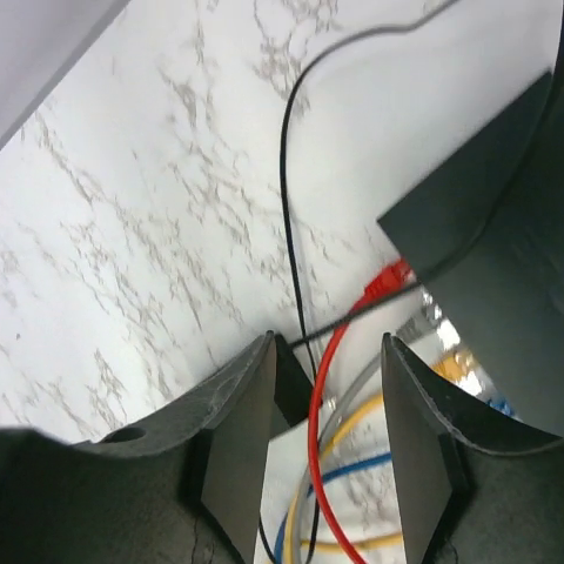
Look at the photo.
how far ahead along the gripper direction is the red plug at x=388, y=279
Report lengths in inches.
3.1 in.
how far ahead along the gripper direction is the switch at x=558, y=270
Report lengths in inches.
1.9 in.
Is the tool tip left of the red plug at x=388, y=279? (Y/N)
Y.
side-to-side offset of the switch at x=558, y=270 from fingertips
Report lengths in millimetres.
Right by 98 mm.
